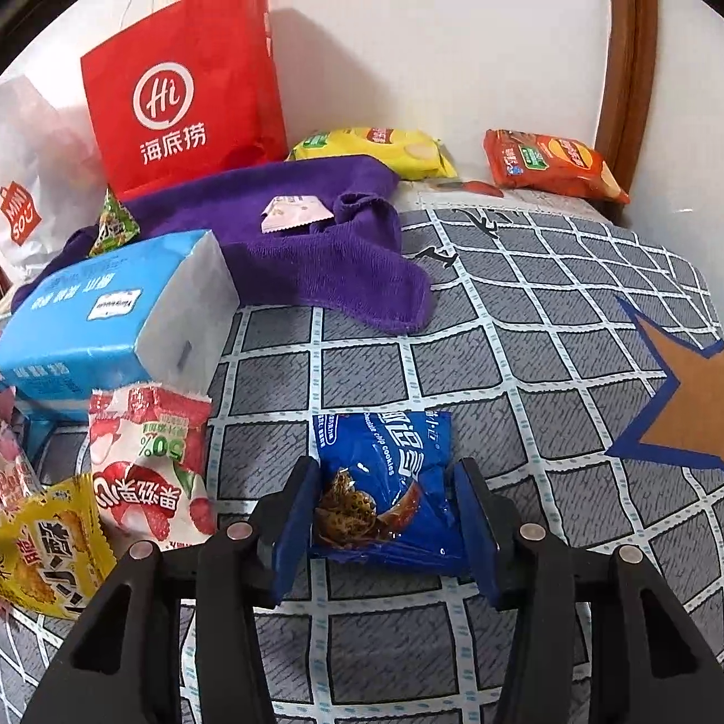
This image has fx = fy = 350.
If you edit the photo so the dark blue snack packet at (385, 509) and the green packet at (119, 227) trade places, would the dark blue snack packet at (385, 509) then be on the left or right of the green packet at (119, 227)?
left
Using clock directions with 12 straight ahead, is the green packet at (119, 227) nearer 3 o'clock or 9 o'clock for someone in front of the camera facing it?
3 o'clock
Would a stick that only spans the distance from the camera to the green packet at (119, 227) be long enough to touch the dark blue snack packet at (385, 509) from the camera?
yes
